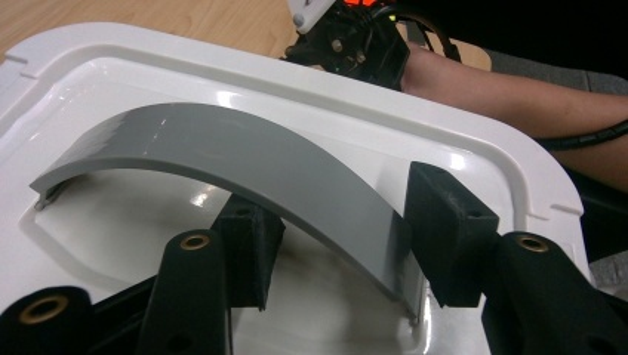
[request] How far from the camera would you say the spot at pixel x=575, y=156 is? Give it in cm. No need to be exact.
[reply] Roughly 28 centimetres.
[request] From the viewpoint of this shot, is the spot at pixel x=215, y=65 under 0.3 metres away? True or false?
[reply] True.
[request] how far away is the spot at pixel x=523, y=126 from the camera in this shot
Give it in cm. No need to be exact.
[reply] About 27 centimetres.
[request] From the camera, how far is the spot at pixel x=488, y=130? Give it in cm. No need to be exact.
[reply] 15 centimetres or so.
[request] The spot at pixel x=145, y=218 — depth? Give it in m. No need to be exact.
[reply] I'd estimate 0.13 metres.
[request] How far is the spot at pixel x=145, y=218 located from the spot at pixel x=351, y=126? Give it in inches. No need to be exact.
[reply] Straight line: 4 inches.
